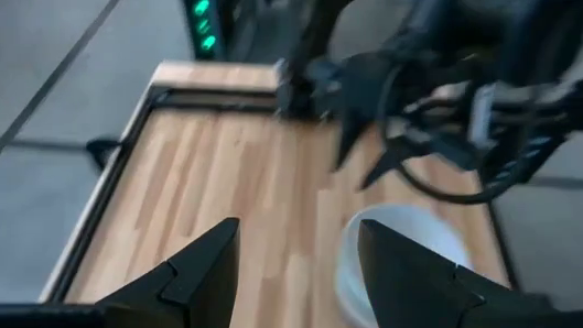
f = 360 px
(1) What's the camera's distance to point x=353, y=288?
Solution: 429 millimeters.
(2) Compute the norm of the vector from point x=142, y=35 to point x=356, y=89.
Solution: 2833 millimeters.
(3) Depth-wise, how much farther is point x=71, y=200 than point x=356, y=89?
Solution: 1374 millimeters.
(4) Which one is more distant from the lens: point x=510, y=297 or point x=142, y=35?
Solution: Point x=142, y=35.
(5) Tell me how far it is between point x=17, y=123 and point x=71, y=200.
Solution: 803 millimeters.
